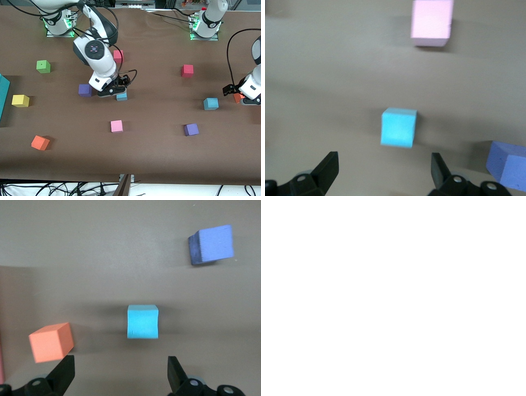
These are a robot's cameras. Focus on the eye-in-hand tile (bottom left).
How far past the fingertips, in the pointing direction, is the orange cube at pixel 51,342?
The orange cube at pixel 51,342: 15.2 centimetres.

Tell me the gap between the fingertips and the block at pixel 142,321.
About 15.1 centimetres from the block at pixel 142,321.

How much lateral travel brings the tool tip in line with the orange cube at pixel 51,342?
About 15.3 centimetres left.

